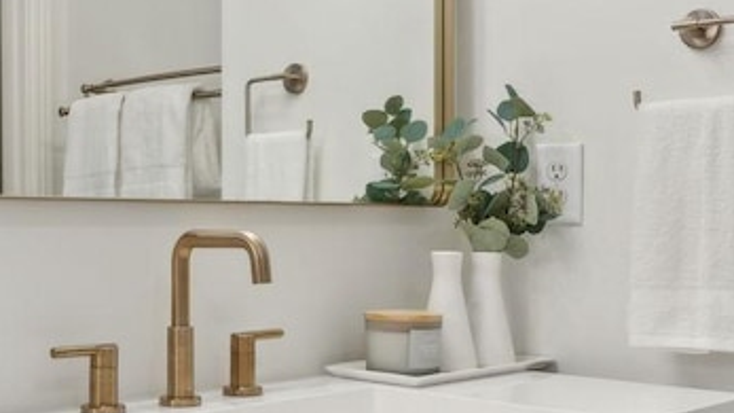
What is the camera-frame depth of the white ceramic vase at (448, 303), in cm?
173.4
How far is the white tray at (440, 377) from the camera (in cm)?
168.7
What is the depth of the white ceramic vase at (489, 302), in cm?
178.9
